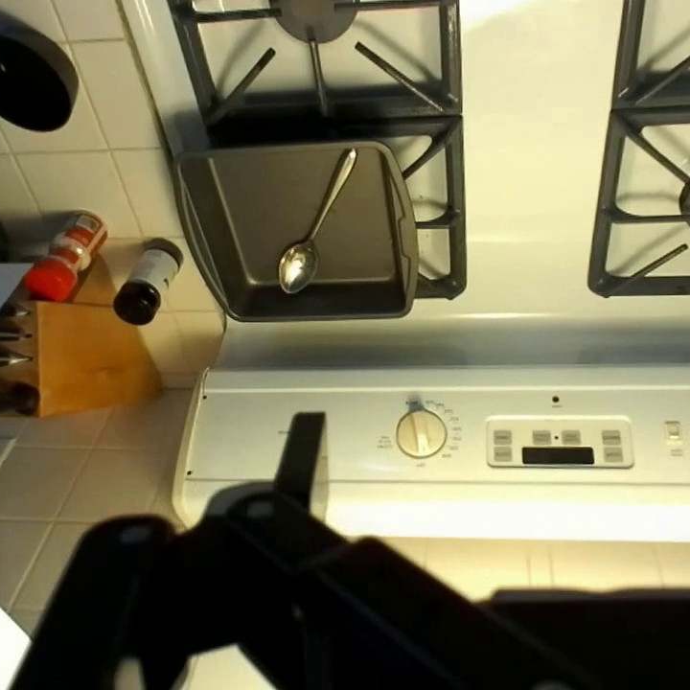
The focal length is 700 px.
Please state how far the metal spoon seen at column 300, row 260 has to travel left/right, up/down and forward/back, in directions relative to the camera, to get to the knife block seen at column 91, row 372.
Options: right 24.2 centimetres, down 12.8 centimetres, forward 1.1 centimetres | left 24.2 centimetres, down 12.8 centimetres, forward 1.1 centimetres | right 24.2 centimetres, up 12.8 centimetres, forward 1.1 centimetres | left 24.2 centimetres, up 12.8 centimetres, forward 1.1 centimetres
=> left 24.2 centimetres, down 12.8 centimetres, forward 1.1 centimetres
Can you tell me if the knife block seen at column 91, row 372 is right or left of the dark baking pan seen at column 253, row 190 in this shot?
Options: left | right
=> left
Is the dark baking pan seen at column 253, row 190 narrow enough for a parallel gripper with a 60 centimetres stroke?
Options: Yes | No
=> Yes
